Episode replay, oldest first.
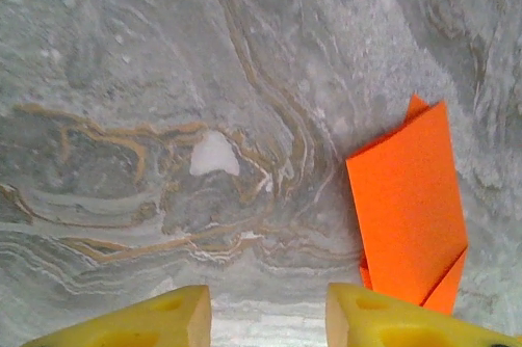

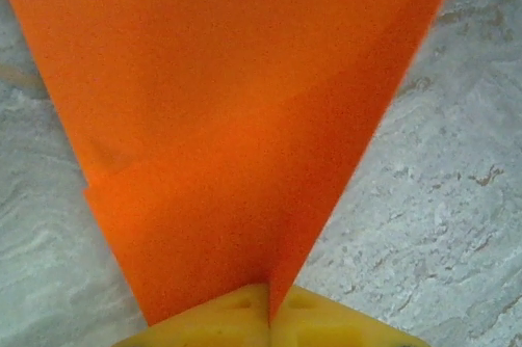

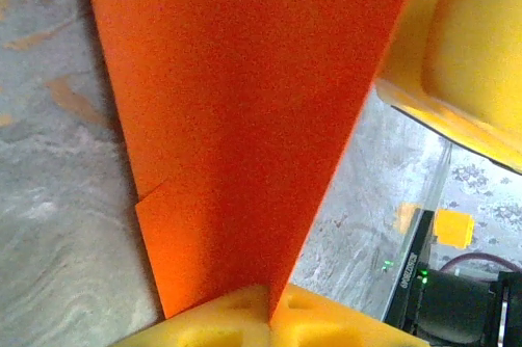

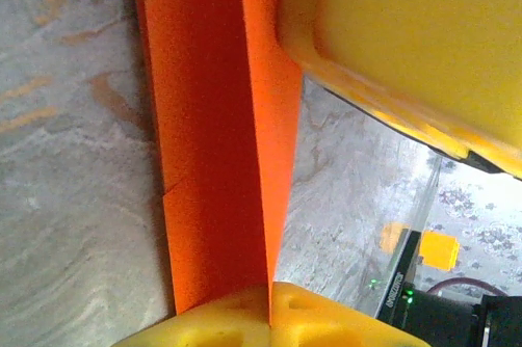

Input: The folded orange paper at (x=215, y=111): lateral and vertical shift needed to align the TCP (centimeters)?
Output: left 0.8 centimeters, up 5.0 centimeters
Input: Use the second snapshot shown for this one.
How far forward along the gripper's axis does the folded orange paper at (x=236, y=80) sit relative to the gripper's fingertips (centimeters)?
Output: 1.5 centimeters
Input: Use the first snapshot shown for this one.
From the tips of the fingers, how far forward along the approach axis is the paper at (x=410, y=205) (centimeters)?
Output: 11.8 centimeters
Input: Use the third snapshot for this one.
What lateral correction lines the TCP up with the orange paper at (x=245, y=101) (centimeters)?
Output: left 0.3 centimeters
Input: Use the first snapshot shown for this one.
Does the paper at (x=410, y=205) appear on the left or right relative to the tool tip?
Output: right
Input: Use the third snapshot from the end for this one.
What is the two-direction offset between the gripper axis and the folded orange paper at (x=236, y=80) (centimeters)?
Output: left 0.7 centimeters, up 4.8 centimeters
